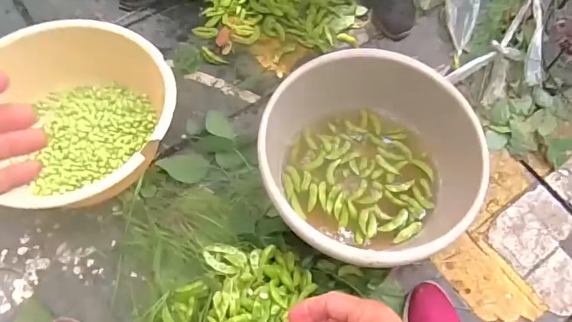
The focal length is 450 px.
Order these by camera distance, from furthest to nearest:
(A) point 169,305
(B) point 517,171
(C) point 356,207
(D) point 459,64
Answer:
(D) point 459,64 > (B) point 517,171 > (C) point 356,207 > (A) point 169,305

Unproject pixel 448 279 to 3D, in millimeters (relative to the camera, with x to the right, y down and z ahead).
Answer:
(266, 195, 741)

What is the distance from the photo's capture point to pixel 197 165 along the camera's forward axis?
2.627ft

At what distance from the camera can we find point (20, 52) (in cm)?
77.1

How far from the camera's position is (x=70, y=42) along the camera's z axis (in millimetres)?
826

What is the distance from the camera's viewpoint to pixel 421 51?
0.96m

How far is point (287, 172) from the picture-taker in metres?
0.77

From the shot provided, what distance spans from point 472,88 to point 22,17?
37.06 inches

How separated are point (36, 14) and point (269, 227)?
0.69 m

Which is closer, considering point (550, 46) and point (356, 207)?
point (356, 207)

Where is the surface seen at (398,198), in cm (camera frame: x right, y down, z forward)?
(18.6, 6.2, 75.0)

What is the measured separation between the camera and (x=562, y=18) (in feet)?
3.29

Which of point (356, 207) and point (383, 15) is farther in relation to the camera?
point (383, 15)

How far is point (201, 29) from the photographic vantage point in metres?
0.92

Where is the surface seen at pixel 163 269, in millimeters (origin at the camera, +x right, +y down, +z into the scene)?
(-190, 169, 701)

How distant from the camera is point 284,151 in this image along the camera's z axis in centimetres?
77.7

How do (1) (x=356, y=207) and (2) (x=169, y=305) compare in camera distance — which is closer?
(2) (x=169, y=305)

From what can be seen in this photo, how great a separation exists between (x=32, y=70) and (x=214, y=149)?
0.35 m

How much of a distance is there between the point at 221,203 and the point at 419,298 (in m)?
0.35

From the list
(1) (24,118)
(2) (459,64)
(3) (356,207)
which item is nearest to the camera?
(1) (24,118)

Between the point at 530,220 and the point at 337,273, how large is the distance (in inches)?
14.55

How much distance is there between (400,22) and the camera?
922 millimetres

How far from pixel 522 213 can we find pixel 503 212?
0.109ft
